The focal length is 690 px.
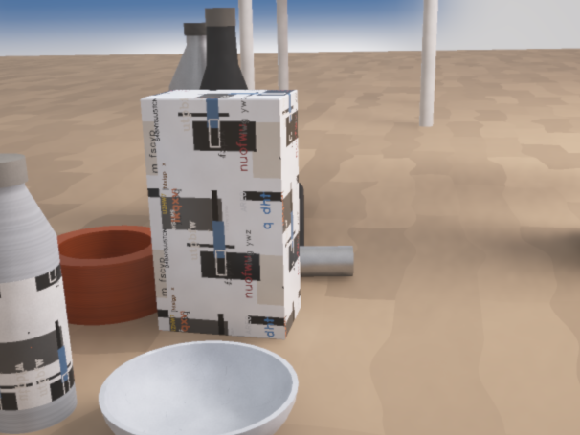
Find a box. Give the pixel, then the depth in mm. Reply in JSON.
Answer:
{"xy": [224, 209], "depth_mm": 476}

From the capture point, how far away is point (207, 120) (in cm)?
46.1

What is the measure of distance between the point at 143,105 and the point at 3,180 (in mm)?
132

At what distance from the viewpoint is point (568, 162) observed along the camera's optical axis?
1074 millimetres

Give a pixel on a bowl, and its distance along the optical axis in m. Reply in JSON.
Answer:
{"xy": [199, 401], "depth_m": 0.407}

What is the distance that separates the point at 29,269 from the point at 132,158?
0.830m

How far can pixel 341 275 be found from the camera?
61.2 centimetres

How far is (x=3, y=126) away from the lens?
157.7 cm

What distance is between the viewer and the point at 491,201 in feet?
2.810

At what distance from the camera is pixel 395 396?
1.370 feet

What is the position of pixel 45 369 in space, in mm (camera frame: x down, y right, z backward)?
(85, -136, -382)

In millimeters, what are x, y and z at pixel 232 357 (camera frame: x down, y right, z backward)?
(85, -35, -419)

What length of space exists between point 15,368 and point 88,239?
0.229m

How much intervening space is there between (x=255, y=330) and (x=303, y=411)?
4.11 inches

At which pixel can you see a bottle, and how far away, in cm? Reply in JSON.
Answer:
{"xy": [14, 300], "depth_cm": 36.5}

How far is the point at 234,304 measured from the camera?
19.45 inches

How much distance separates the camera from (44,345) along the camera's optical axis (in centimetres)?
38.0
